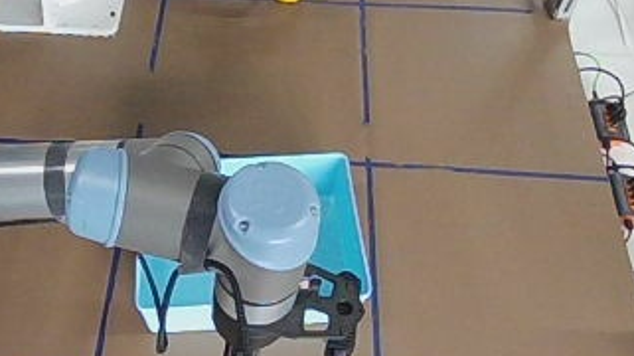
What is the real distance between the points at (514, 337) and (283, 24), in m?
0.716
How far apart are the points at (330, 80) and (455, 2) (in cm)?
33.7
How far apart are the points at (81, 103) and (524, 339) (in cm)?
82.6
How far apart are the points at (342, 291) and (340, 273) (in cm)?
1.8
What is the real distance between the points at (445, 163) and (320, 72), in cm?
28.5
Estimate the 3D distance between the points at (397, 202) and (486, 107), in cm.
27.6
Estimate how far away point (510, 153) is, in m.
1.256
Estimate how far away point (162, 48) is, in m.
1.397
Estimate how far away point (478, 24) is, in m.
1.437
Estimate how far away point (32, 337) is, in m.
1.059
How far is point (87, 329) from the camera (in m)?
1.065
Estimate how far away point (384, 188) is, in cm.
121.0
